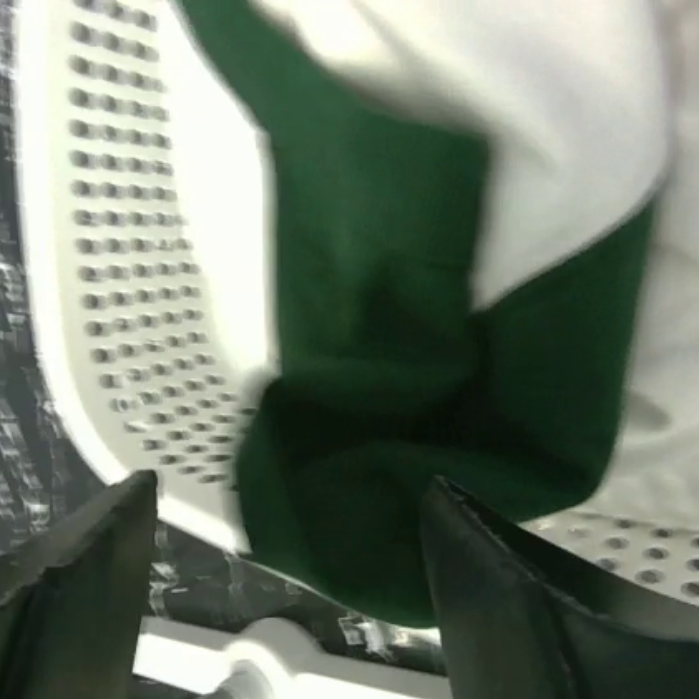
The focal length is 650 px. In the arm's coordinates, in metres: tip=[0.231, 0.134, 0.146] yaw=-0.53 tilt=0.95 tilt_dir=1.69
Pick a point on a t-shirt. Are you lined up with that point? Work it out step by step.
T-shirt: pixel (422, 332)
Spot straight below the gripper: (287, 490)
Gap right in the picture ≈ 0.021 m
Gap up in the picture ≈ 0.035 m
Picture right, in the arm's axes = (cos(yaw), sin(yaw)) = (cos(-0.53), sin(-0.53)) = (0.863, -0.506)
Picture up, in the arm's axes = (-sin(yaw), cos(yaw)) = (0.506, 0.863)
Move = gap right × picture right + gap up × picture up = 0.021 × (0.863, -0.506) + 0.035 × (0.506, 0.863) = (0.036, 0.020) m
Target = tip + move = (0.231, 0.134) + (0.036, 0.020) = (0.267, 0.154) m
Length of the move = √(0.036² + 0.020²) = 0.041 m
Lined up (within 0.02 m)? 0.041 ≥ 0.02, so no
